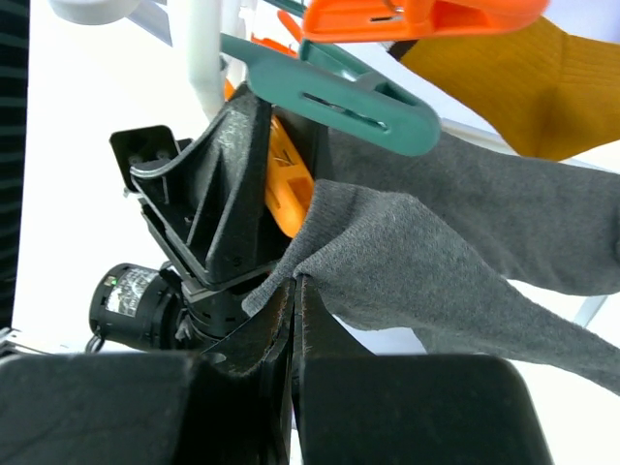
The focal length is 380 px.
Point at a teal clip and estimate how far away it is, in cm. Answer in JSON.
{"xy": [364, 106], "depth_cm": 11.3}
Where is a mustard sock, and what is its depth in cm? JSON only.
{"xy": [543, 84], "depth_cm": 21.1}
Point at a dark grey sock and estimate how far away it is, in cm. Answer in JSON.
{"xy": [388, 265], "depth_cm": 14.9}
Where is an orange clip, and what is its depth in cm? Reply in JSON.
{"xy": [332, 21], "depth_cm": 10.9}
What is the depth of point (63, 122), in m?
0.694
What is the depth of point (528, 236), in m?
0.256
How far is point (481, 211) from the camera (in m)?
0.249
